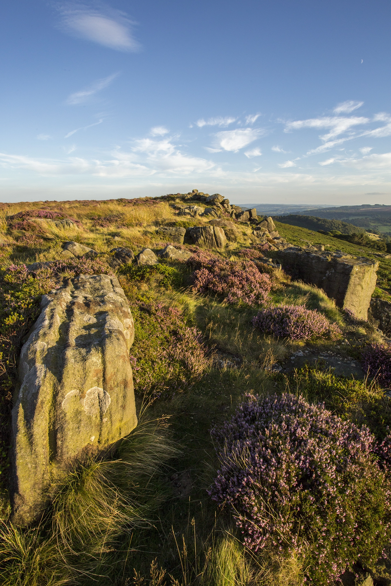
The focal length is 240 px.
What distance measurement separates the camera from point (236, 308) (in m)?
7.24

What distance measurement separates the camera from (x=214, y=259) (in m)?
9.25

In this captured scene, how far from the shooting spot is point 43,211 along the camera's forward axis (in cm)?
1822

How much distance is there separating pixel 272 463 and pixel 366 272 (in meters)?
9.26

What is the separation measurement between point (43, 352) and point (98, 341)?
2.15ft

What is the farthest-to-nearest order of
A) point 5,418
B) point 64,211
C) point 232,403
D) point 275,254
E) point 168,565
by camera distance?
point 64,211
point 275,254
point 232,403
point 5,418
point 168,565

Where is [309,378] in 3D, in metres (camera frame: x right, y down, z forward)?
(2.17, 1.63, 4.61)

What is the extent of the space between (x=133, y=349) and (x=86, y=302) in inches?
46.7

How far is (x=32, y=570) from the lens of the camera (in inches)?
84.5

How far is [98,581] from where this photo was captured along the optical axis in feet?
7.14

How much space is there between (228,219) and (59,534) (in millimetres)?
28842

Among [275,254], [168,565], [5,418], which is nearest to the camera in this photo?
[168,565]

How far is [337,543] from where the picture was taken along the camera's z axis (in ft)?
7.87

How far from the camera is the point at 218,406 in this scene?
4145 mm

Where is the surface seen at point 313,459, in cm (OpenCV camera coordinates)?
(134, 190, 276)

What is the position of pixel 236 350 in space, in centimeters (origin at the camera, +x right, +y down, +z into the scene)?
(96, 133, 560)

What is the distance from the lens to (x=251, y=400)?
3873 mm

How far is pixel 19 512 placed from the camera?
2.38m

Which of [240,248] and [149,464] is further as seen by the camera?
[240,248]

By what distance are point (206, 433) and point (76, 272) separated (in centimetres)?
454

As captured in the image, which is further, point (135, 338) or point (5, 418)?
point (135, 338)

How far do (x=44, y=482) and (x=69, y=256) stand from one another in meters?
6.37
